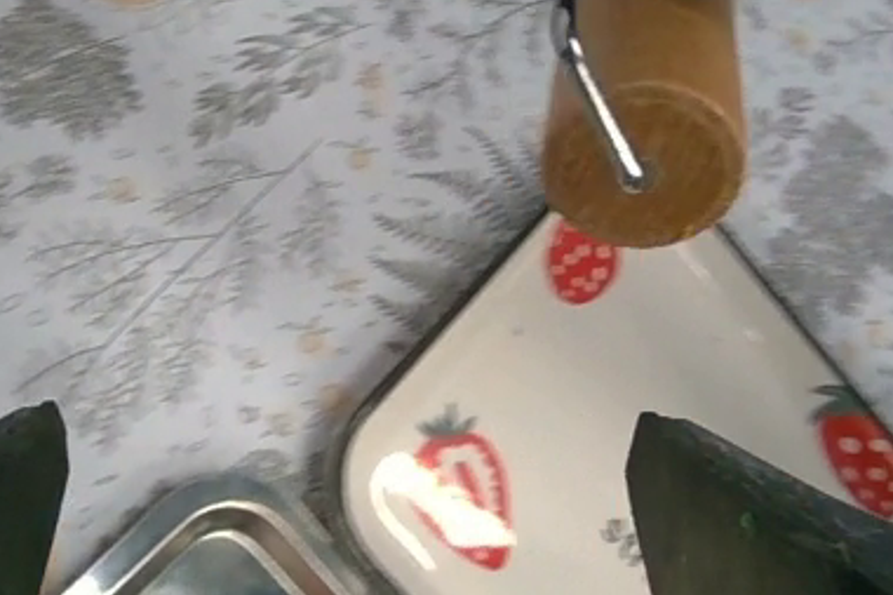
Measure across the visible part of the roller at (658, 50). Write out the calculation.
Physical size ≈ 2.9 cm
Edge pixels: (560, 50), (736, 50)
Size in the image = 736 − 560 = 176 px
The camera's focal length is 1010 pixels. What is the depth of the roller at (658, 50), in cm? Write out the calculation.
Depth = focal length × physical size / size in the image = 1010 × 2.9 / 176 = 16.6 cm
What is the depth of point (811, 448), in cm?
52.3
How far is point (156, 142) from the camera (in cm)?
40.8
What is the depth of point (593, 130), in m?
0.154
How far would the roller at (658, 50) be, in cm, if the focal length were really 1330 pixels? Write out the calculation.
Depth = focal length × physical size / size in the image = 1330 × 2.9 / 176 = 21.9 cm
